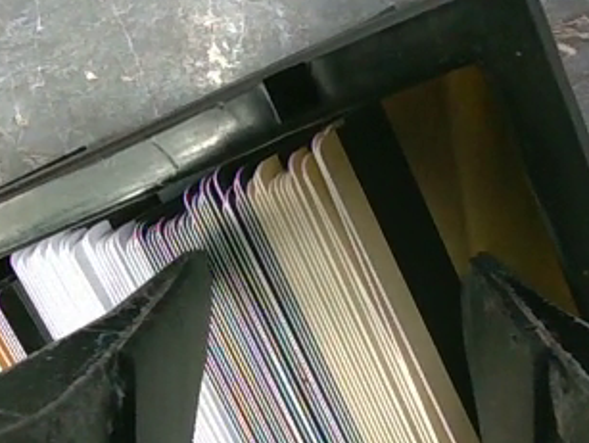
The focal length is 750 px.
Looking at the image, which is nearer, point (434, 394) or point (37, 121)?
point (434, 394)

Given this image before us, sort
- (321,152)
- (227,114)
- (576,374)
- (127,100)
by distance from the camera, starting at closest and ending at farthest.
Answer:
(576,374)
(227,114)
(321,152)
(127,100)

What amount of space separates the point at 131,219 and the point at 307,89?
64 millimetres

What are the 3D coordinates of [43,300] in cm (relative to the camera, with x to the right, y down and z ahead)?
(-5.2, 1.6, 16.2)

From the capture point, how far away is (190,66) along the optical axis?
7.53 inches

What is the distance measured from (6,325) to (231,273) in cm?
5.1

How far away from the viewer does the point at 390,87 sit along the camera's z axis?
0.326ft

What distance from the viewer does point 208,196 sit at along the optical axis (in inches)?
5.65

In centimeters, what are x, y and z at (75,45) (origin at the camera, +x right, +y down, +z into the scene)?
(-5.7, -4.6, 19.7)

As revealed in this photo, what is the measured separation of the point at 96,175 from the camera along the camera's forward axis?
0.377ft

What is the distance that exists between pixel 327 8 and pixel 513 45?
0.305 ft

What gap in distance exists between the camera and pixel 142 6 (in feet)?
0.620

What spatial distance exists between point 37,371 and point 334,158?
61mm

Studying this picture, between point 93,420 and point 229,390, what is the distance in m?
0.081

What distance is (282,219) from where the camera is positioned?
0.141 m

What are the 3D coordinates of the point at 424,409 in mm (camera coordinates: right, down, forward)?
(26, 37, 150)

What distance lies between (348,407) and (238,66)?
8.7cm

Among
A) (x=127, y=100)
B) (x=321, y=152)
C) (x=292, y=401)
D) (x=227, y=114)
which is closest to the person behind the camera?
(x=227, y=114)

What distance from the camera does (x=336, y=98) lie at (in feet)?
0.333

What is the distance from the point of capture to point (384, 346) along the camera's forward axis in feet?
0.485

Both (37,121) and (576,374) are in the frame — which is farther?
(37,121)

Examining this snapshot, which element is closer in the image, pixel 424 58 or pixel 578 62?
pixel 424 58

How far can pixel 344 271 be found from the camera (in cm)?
14.3
